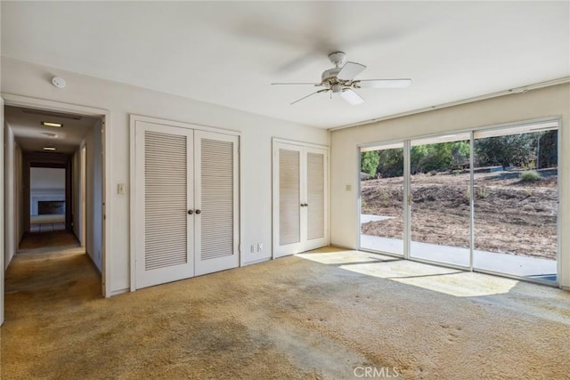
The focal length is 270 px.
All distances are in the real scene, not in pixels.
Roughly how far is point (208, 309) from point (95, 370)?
1.09m

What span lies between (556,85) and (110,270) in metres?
5.84

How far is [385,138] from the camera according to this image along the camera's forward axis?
16.6ft

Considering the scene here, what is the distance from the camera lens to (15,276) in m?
3.88

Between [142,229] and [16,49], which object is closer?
[16,49]

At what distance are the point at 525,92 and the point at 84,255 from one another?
7.48m

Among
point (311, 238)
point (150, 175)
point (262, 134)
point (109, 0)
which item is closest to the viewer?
point (109, 0)

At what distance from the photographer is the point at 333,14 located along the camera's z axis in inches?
80.4

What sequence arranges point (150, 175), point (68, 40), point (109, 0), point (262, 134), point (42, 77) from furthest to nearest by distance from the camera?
point (262, 134), point (150, 175), point (42, 77), point (68, 40), point (109, 0)

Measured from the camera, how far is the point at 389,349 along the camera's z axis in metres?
2.16

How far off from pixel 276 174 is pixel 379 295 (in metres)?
2.57

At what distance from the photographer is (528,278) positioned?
3672mm

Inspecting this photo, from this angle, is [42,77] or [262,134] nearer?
[42,77]

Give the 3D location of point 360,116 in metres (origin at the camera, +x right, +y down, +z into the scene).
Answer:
(1.32, -1.29, 4.80)

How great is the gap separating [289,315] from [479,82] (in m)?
3.50

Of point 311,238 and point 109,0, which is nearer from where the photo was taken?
point 109,0

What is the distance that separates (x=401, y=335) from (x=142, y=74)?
367 cm

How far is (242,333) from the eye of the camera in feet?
7.89

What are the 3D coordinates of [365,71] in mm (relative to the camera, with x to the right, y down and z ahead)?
(890, -1308, 3031)

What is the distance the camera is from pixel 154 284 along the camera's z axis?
351 centimetres

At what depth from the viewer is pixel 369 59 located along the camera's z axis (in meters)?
2.74

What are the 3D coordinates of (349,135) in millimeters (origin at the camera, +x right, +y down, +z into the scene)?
(1309, -1102, 5566)

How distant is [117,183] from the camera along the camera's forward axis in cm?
326
